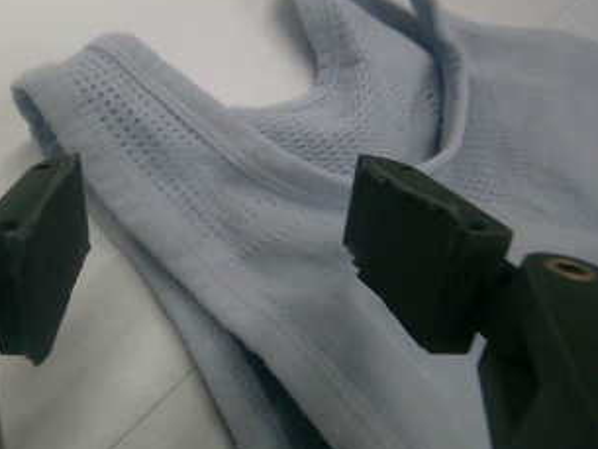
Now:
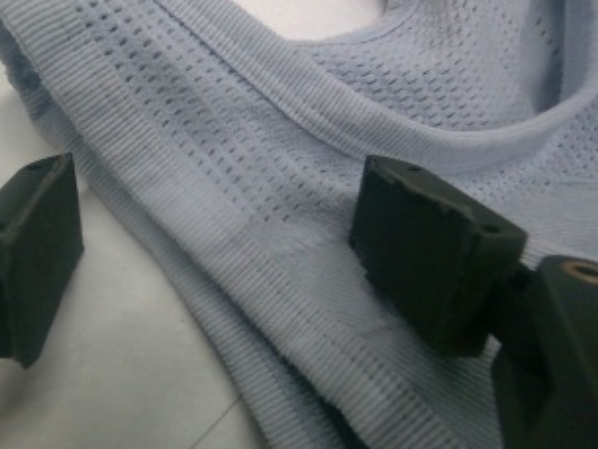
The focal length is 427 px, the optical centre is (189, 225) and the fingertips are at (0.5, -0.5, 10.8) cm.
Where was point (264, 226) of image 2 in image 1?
[214, 240]
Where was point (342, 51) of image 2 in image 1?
[276, 117]
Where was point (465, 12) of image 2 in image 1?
[364, 92]
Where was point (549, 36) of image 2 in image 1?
[437, 107]
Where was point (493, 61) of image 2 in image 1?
[387, 127]
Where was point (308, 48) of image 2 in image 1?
[252, 113]
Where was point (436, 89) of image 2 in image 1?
[343, 146]
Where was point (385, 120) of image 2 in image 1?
[299, 167]
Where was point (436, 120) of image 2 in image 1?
[345, 168]
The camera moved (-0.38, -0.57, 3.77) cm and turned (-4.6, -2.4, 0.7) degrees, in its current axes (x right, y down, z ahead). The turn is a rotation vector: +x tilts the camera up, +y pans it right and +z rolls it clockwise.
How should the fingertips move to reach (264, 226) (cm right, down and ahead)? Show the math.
In image 1: (214, 240)
Lens distortion: small
Without the rotation = (214, 240) rotated by (4.6, 2.4, -0.7) degrees = (232, 205)
Parallax in x = 232 - 264 = -32 px
Pixels from centre = 232 - 189 = 43 px
Depth = (focal length * move right - pixels from centre * move ahead) / parallax = (427 * (-0.38) - 43 * 3.77) / (-32) = (-162.26 - 162.11) / (-32) = -324.37 / (-32) = 10.1 cm
Right of the camera = (x - centre x) * depth / focal length = (264 - 189) * 10.1 / 427 = 1.8 cm
Down from the camera = (y - centre y) * depth / focal length = (226 - 225) * 10.1 / 427 = 0.0 cm
From the fingertips = (right, down, depth) - fingertips = (1.8, 0.0, 10.1) - (0.5, -0.5, 10.8) = (1.3, 0.5, -0.7) cm
Would closing now pinch that exact spot? yes
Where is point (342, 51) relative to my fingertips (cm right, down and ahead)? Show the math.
In image 1: (276, 117)
Lens distortion: small
Without the rotation = (276, 117) rotated by (4.6, 2.4, -0.7) degrees = (296, 77)
Parallax in x = 296 - 342 = -46 px
Pixels from centre = 296 - 189 = 107 px
Depth = (focal length * move right - pixels from centre * move ahead) / parallax = (427 * (-0.38) - 107 * 3.77) / (-46) = (-162.26 - 403.39) / (-46) = -565.65 / (-46) = 12.3 cm
Right of the camera = (x - centre x) * depth / focal length = (342 - 189) * 12.3 / 427 = 4.4 cm
Down from the camera = (y - centre y) * depth / focal length = (51 - 225) * 12.3 / 427 = -5.0 cm
From the fingertips = (right, down, depth) - fingertips = (4.4, -5.0, 12.3) - (0.5, -0.5, 10.8) = (3.9, -4.5, 1.5) cm
Would closing now pinch that exact spot? no
